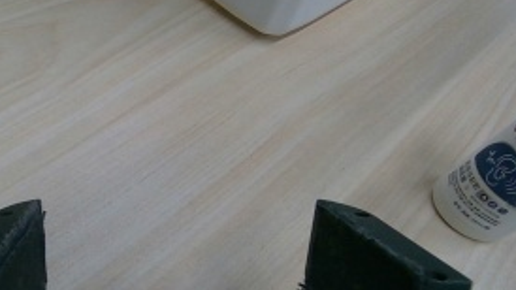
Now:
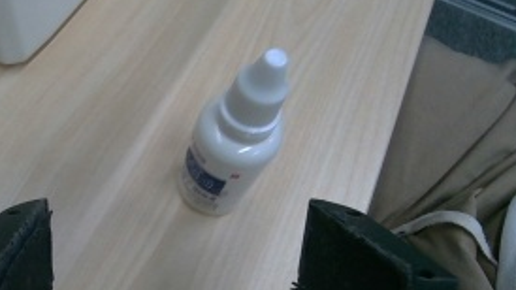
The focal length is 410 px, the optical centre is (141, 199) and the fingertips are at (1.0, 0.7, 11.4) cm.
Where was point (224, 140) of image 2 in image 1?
out of view
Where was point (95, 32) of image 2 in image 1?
[347, 36]
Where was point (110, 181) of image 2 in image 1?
[356, 167]
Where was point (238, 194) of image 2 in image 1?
out of view
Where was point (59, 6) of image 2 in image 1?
out of view
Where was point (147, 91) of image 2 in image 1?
[397, 100]
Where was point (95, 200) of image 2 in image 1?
[337, 181]
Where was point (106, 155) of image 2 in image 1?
[352, 143]
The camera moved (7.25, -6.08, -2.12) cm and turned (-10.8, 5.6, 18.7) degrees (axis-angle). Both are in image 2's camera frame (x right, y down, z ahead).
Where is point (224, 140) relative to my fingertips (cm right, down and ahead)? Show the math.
Same point in image 1: out of view, so can't triangulate
Depth by eye ≈ 13.9 cm
Right of the camera = (x - centre x) × depth / focal length = (224 - 141) × 13.9 / 410 = 2.8 cm
Down from the camera = (y - centre y) × depth / focal length = (140 - 199) × 13.9 / 410 = -2.0 cm
From the fingertips = (right, down, depth) - fingertips = (2.8, -2.0, 13.9) - (1.0, 0.7, 11.4) = (1.8, -2.7, 2.5) cm
Between the fingers? no
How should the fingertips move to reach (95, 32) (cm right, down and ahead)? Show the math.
Same point in image 1: (347, 36)
Lens distortion: small
Without the rotation = (347, 36) rotated by (10.8, -5.6, -18.7) degrees = (240, -110)
Disparity in x = 240 - 95 = 145 px
Pixels from centre = 240 - 141 = 99 px
Depth = (focal length × move right - pixels from centre × move ahead) / disparity = (410 × 7.25 - 99 × (-2.12)) / 145 = (2972.5 - (-209.88)) / 145 = 3182.38 / 145 = 21.9 cm
Right of the camera = (x - centre x) × depth / focal length = (95 - 141) × 21.9 / 410 = -2.5 cm
Down from the camera = (y - centre y) × depth / focal length = (32 - 199) × 21.9 / 410 = -8.9 cm
From the fingertips = (right, down, depth) - fingertips = (-2.5, -8.9, 21.9) - (1.0, 0.7, 11.4) = (-3.5, -9.6, 10.5) cm
Between the fingers? no
